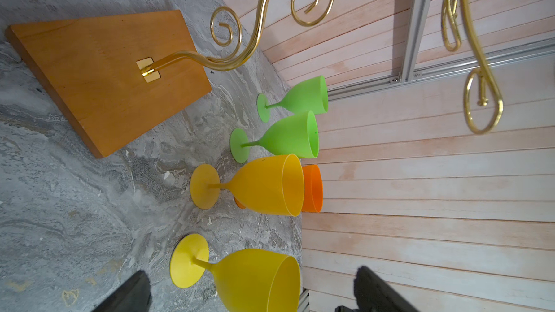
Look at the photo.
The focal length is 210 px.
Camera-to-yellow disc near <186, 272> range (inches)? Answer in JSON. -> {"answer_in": 12.4}
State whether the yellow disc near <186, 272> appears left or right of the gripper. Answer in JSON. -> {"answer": "left"}
